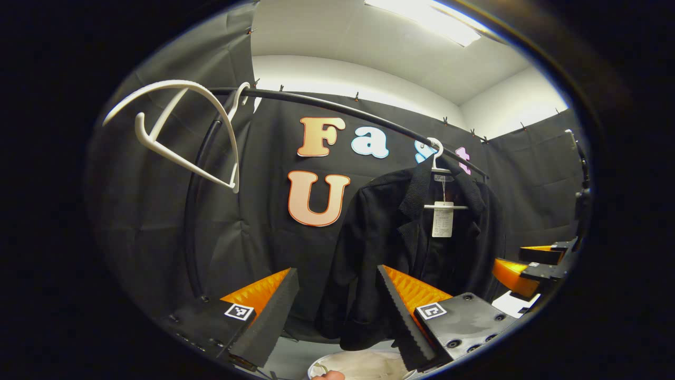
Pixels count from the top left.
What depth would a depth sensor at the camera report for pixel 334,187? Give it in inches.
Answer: 34.1
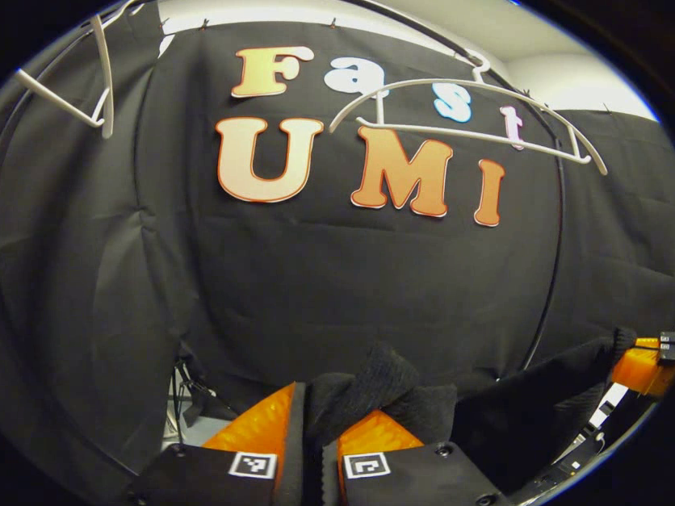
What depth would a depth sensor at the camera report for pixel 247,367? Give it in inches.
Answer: 31.1
